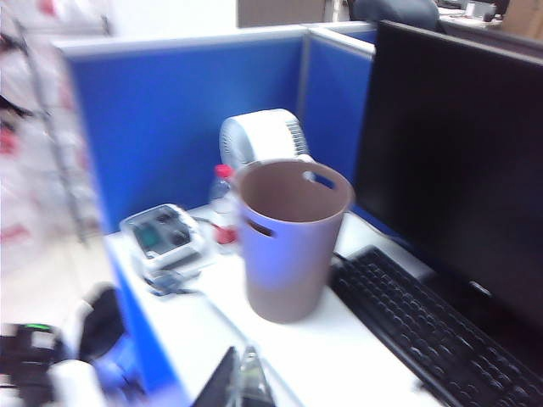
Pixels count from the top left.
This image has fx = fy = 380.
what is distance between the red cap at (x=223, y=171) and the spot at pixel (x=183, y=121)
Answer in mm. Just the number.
197

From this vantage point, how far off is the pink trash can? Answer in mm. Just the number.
592

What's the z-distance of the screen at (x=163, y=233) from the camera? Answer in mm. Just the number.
928

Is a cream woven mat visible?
no

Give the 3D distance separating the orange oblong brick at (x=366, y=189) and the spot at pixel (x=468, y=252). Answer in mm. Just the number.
not found

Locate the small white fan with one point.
(x=260, y=136)

